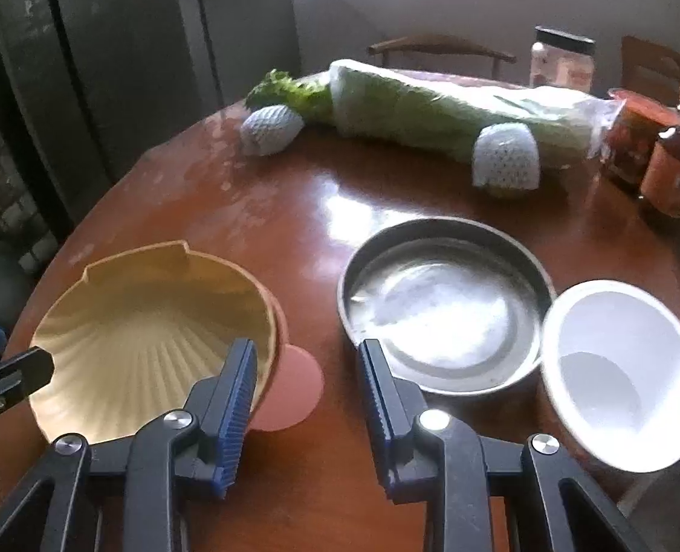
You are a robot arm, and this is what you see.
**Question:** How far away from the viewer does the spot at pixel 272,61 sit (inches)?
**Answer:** 41.4 inches

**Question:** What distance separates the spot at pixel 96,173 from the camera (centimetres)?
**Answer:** 107.1 centimetres

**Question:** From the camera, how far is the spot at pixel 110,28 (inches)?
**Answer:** 26.1 inches

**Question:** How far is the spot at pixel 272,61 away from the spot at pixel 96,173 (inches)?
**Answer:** 28.6 inches

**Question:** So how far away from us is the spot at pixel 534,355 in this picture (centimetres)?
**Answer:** 20.1 centimetres

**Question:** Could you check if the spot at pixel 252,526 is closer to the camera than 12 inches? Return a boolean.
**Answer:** true

